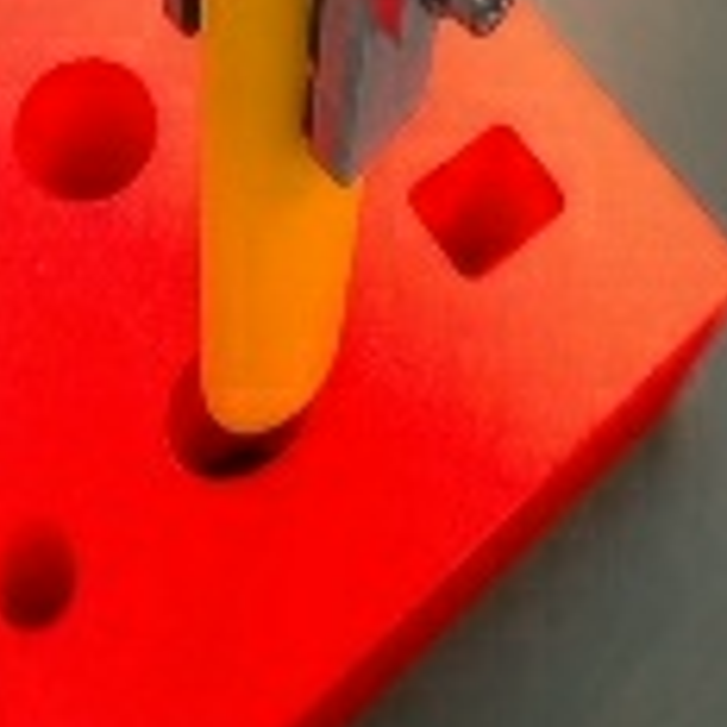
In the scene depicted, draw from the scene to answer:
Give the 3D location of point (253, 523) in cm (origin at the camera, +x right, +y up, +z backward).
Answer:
(-2.3, -2.5, -20.7)

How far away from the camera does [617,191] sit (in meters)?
0.26

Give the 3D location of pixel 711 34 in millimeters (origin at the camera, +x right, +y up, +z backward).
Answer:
(122, 88, -359)

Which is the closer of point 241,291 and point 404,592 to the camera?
point 241,291

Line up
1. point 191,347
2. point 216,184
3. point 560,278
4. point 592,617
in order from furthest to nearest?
point 592,617, point 560,278, point 191,347, point 216,184

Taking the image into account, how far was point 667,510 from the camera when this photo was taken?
0.928 feet

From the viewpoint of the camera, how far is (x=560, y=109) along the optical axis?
266mm

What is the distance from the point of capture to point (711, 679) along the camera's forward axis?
0.27 metres

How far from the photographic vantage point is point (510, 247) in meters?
0.28

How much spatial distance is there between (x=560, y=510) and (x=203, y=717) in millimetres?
114

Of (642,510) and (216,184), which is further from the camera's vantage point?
(642,510)

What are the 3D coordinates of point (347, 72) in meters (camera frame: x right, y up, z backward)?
(-0.002, 0.026, -0.118)

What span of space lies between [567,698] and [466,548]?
0.06 metres

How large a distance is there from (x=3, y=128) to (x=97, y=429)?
0.07 metres

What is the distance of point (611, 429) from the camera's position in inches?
9.62

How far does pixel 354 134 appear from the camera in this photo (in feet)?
0.41

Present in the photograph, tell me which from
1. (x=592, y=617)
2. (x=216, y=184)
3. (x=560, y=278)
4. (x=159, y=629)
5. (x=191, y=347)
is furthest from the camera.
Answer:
(x=592, y=617)

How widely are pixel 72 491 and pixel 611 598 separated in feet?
0.47

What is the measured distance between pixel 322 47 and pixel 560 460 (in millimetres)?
125

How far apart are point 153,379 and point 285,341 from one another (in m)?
0.05

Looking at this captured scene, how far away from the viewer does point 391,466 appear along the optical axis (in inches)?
8.56

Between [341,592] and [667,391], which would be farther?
[667,391]

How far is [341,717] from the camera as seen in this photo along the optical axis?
0.23 meters
